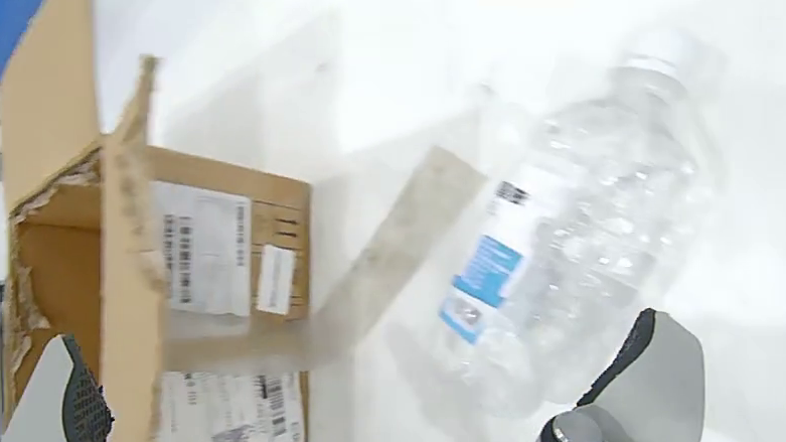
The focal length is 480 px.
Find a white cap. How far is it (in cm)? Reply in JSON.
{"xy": [659, 49], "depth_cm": 19.4}
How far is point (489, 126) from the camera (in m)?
0.286
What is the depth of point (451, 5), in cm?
30.7
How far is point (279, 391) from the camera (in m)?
0.377
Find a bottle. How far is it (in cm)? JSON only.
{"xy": [593, 223], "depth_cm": 21.3}
